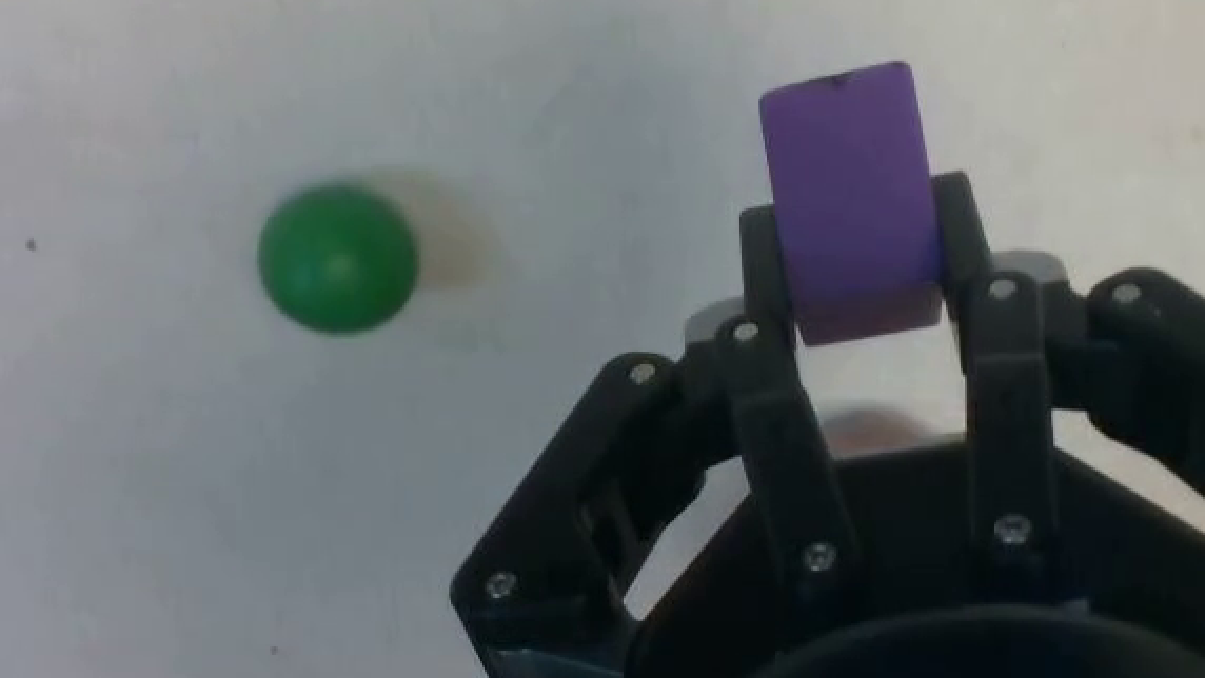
The span of the purple block from edge to edge is 1 inch.
The camera depth at the purple block is 8 inches.
